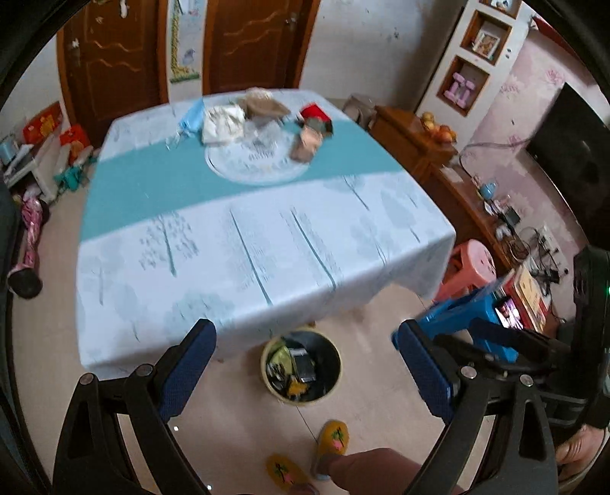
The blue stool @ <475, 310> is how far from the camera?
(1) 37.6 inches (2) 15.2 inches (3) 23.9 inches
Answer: (3) 23.9 inches
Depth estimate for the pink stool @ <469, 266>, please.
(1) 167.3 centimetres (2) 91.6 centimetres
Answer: (2) 91.6 centimetres
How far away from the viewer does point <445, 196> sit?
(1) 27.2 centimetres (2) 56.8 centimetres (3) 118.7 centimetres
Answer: (3) 118.7 centimetres
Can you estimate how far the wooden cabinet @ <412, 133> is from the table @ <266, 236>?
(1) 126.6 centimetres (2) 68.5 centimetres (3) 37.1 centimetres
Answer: (1) 126.6 centimetres
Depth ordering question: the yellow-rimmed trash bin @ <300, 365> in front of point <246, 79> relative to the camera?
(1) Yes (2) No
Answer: (1) Yes
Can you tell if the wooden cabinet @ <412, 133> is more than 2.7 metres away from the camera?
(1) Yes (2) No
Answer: (2) No
